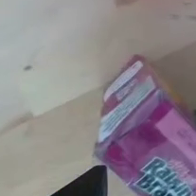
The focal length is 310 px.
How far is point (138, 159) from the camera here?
135 millimetres

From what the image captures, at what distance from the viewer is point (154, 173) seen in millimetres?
135

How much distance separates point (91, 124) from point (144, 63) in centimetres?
7.4

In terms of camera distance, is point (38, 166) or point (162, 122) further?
point (38, 166)

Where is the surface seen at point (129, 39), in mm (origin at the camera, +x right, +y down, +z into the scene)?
(25, -45, 241)

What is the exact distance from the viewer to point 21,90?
256mm

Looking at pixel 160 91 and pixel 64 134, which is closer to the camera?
pixel 160 91

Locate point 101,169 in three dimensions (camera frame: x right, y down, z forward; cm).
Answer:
(0.1, 2.4, 10.1)

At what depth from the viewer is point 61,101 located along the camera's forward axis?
10.09 inches

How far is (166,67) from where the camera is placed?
244 millimetres

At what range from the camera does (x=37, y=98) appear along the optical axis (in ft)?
0.842

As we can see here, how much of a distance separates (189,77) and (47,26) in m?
0.117

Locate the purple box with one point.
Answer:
(165, 166)

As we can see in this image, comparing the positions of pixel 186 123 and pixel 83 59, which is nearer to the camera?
pixel 186 123

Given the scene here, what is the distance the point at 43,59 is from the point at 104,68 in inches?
1.89

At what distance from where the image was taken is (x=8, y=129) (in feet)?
0.869

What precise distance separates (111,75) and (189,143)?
0.127m

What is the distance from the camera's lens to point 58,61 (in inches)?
9.79
